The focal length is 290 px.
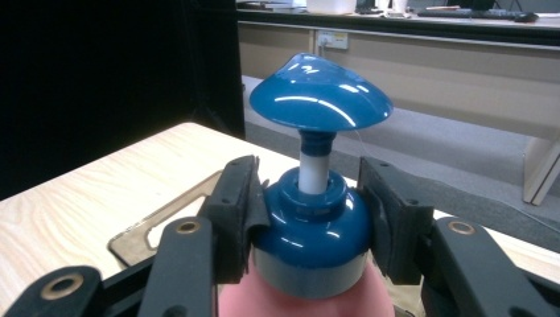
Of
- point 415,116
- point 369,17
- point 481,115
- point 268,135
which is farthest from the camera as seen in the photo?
point 415,116

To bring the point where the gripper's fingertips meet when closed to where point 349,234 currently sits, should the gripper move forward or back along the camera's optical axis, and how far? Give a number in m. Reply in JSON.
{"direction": "back", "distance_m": 0.041}

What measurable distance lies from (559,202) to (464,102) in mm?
687

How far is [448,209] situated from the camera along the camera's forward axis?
4.560 feet

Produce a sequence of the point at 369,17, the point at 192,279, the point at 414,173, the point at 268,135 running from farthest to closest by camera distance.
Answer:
1. the point at 268,135
2. the point at 414,173
3. the point at 369,17
4. the point at 192,279

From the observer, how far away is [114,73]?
1.097 meters

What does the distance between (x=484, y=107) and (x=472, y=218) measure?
1.716 feet

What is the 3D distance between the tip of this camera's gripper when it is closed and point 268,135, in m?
1.988

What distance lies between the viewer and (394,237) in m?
0.070

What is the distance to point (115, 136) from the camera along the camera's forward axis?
1.181 metres

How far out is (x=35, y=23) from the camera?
0.844 meters

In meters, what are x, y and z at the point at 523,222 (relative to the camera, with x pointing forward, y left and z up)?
(1.300, -1.114, -0.293)

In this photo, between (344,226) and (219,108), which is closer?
(344,226)

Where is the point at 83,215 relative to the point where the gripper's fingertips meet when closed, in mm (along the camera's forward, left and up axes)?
(300, 292, -77)

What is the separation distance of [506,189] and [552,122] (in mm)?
413

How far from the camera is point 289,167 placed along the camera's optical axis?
507mm

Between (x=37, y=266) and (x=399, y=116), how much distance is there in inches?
91.88

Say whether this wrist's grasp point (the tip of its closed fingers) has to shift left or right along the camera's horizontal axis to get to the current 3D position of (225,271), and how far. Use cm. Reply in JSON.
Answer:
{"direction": "left", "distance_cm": 2.2}

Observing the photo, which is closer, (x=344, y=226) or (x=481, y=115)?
(x=344, y=226)

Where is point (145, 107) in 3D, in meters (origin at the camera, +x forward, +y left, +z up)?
(1.273, 0.595, 0.226)

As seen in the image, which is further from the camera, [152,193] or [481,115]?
[481,115]

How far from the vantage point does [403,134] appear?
203.1cm

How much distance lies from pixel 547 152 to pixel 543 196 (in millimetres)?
205

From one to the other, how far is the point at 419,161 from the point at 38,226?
5.854 ft

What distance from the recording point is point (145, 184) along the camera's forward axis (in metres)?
0.474

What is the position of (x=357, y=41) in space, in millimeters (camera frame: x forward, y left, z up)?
(1517, -412, 619)

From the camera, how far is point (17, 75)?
2.762ft
